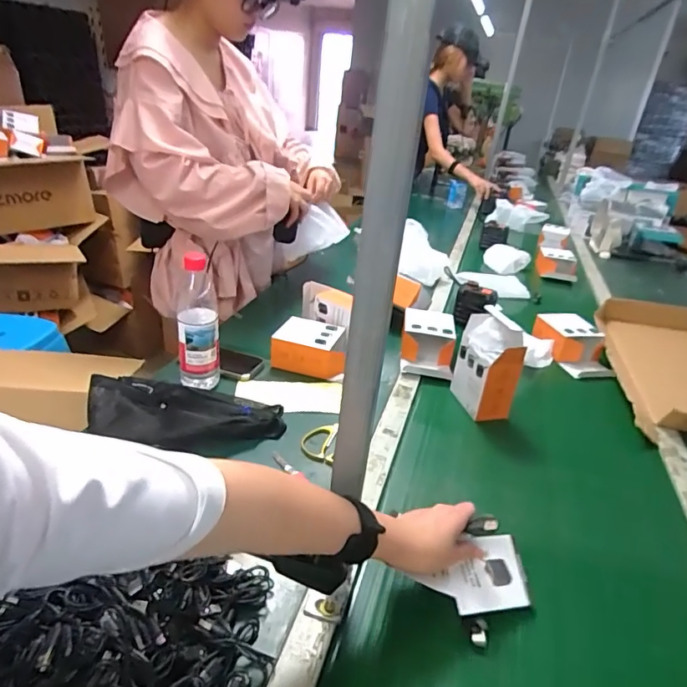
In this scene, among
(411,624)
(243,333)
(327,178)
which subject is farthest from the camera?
(327,178)

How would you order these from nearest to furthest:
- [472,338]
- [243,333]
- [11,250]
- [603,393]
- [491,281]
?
1. [472,338]
2. [603,393]
3. [243,333]
4. [491,281]
5. [11,250]

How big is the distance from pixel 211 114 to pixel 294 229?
298 millimetres

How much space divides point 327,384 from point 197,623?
1.537 ft

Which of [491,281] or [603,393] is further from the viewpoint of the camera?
[491,281]

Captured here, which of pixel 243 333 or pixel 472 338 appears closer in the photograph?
pixel 472 338

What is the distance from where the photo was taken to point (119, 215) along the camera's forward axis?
2.08m

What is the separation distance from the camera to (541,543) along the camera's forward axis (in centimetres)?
59.5

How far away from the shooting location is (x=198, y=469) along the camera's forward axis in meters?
0.30

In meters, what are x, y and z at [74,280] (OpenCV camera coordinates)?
(-1.056, -0.248, 1.907)

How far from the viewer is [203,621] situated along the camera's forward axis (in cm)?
44.7

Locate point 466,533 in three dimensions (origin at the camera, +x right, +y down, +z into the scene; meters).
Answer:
(0.131, 0.202, 0.517)

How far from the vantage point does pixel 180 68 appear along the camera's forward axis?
0.98 metres

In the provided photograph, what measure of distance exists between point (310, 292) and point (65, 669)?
2.469 feet

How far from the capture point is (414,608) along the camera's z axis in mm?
519

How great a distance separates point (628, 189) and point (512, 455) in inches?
72.54

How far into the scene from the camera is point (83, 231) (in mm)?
2080

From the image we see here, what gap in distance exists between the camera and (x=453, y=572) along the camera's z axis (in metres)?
0.50

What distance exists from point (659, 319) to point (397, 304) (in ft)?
2.32

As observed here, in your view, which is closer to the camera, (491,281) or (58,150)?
(491,281)

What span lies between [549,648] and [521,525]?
0.15 m

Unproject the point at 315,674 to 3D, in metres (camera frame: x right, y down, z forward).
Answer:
(-0.026, 0.302, 0.443)

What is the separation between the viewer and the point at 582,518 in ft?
2.08
